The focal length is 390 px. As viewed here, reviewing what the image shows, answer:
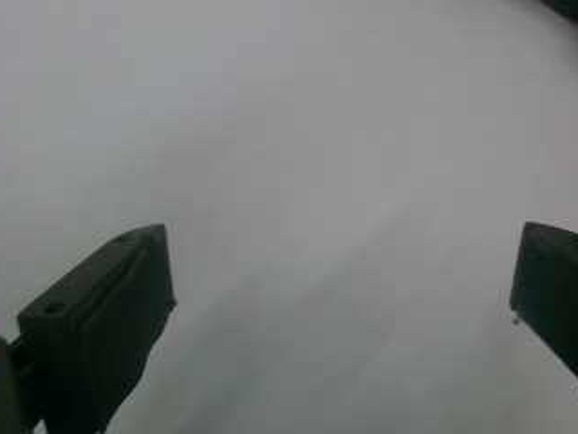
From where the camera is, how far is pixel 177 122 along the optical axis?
0.550 feet

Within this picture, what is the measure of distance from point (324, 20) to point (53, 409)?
20.6 cm

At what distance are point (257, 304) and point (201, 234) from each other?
3.3 cm

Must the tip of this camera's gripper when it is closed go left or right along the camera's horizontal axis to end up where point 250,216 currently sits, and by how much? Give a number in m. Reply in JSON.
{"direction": "left", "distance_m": 0.028}

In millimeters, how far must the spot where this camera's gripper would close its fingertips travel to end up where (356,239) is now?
33

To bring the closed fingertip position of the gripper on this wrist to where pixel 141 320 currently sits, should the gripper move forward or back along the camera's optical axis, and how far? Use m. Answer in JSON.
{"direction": "back", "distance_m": 0.034}

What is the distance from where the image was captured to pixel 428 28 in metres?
0.210

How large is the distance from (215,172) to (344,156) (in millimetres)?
53

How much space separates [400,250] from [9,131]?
16.1 cm

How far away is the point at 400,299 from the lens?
0.439 ft

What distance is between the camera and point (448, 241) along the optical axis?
0.478ft

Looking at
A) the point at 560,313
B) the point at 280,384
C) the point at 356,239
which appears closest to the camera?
the point at 560,313

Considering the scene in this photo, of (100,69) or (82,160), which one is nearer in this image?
(82,160)

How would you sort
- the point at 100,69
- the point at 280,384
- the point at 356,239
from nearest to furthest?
the point at 280,384, the point at 356,239, the point at 100,69

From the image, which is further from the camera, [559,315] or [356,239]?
[356,239]

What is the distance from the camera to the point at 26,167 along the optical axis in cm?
15.3

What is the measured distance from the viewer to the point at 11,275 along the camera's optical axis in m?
0.131

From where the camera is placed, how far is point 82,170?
0.153 metres

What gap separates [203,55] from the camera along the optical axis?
0.189 metres

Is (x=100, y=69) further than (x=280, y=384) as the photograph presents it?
Yes

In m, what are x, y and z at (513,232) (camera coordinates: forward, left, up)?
(0.149, -0.088, -0.006)

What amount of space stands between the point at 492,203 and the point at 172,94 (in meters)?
0.144

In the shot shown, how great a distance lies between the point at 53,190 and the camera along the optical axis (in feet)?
0.486

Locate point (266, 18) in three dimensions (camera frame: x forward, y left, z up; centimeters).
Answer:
(20.6, 1.2, 10.4)

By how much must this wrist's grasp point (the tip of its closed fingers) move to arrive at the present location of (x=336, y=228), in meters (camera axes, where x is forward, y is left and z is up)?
(0.033, -0.005, 0.003)

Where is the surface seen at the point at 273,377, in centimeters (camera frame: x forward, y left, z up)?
(12.0, 0.5, -4.9)

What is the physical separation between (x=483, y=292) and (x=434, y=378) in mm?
37
